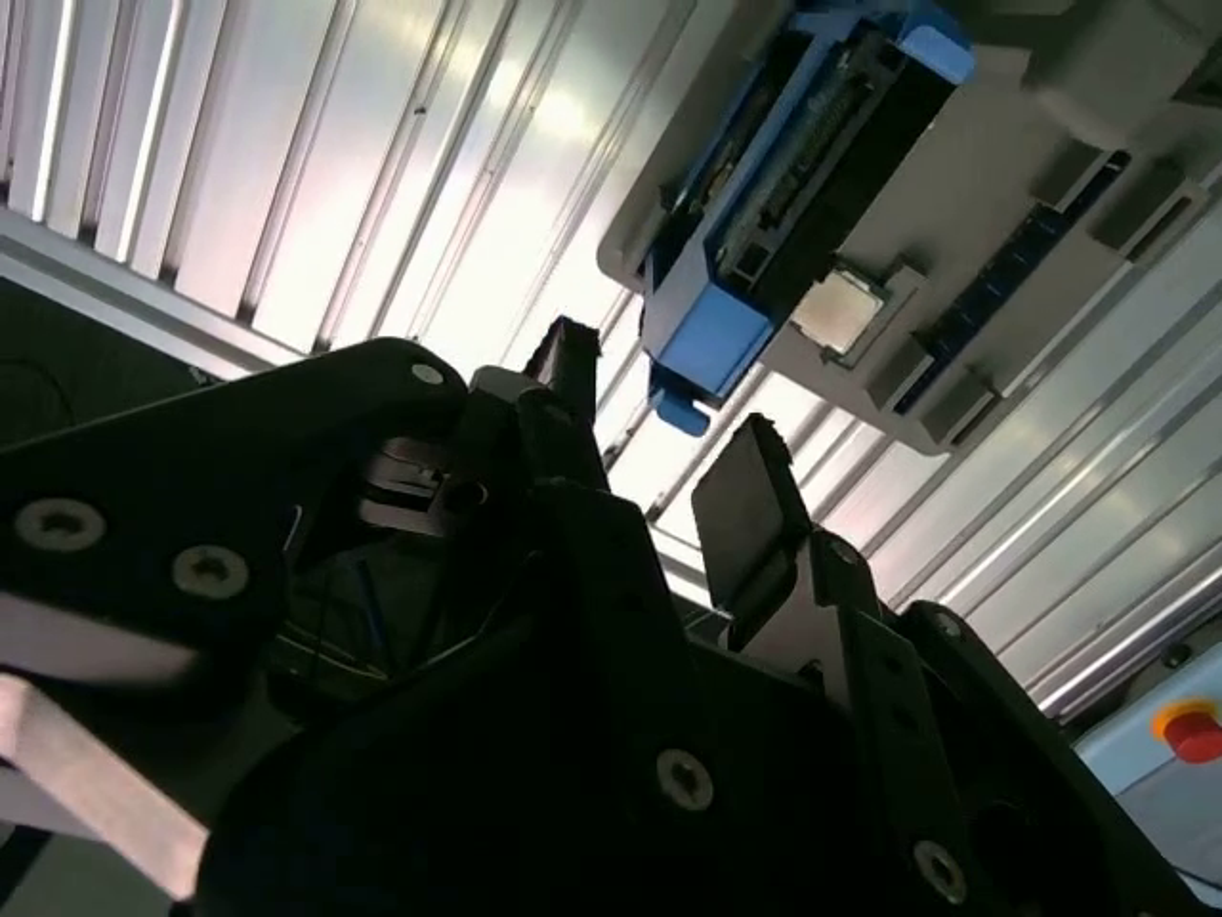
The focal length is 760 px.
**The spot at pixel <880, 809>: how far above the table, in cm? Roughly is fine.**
31

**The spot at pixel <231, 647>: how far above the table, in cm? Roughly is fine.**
31

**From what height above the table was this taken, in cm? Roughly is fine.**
35

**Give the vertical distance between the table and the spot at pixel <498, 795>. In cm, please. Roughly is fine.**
31

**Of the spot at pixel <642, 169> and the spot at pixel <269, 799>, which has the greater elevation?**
spot at pixel <269, 799>

